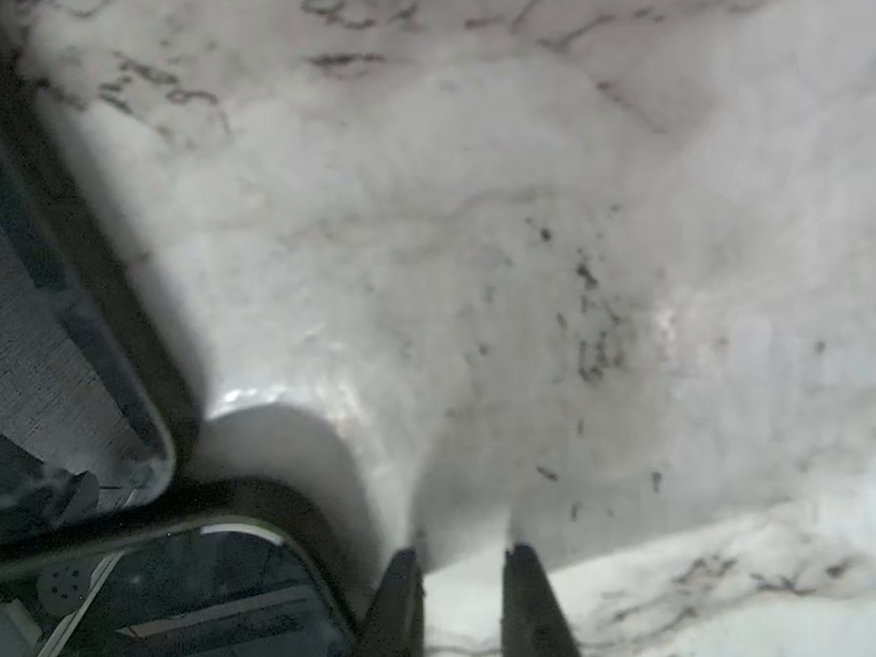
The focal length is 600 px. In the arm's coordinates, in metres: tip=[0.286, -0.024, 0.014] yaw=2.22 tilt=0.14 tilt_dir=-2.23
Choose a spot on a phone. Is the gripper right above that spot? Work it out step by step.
Phone: at (147, 656)
Where the gripper would land: (452, 563)
Offset right in the picture: about -0.051 m
Offset up in the picture: about -0.016 m
Picture right, in the arm's axes = (cos(yaw), sin(yaw)) = (cos(2.22), sin(2.22)) = (-0.605, 0.797)
Picture up, in the arm's axes = (-sin(yaw), cos(yaw)) = (-0.797, -0.605)
Move = offset right * picture right + offset up * picture up = -0.051 * (-0.605, 0.797) + (-0.016) * (-0.797, -0.605) = (0.044, -0.031) m
New position = tip + move = (0.286, -0.024) + (0.044, -0.031) = (0.330, -0.055) m
Length of the move = sqrt(0.044^2 + (-0.031)^2) = 0.054 m
Lined up (within 0.02 m)? 0.054 >= 0.02, so no
